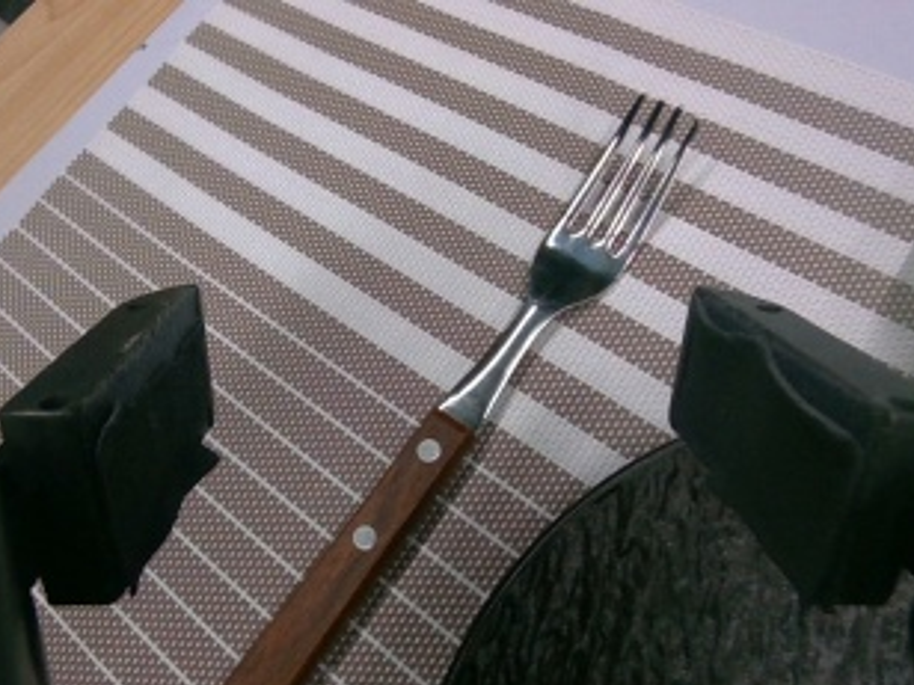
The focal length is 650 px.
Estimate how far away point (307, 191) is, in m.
0.212
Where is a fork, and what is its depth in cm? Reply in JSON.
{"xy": [589, 250], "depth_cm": 18.3}
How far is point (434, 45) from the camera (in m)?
0.224
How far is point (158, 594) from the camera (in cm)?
17.2
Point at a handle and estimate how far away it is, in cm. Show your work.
Location: (316, 609)
Opposite edges: (320, 552), (366, 586)
Span in pixels = sqrt((366 - 320)^2 + (586 - 552)^2) = 57 px
True span: about 1.4 cm
Depth = focal length * true span / span in pixels = 650 * 1.4 / 57 = 16.0 cm
